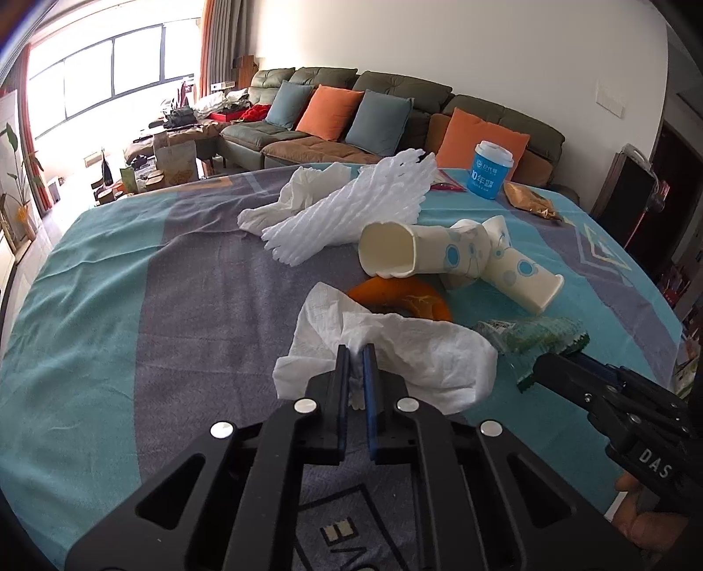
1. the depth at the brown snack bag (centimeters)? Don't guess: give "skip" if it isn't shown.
About 35.4 centimetres
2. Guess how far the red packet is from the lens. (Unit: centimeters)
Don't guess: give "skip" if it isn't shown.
About 34.3 centimetres
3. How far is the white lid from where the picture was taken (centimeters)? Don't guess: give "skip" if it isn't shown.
About 30.4 centimetres
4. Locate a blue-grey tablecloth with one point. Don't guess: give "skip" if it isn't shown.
(153, 286)
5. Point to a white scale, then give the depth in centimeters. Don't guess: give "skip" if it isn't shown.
skip
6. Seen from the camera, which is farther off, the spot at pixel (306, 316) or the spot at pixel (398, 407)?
The spot at pixel (306, 316)
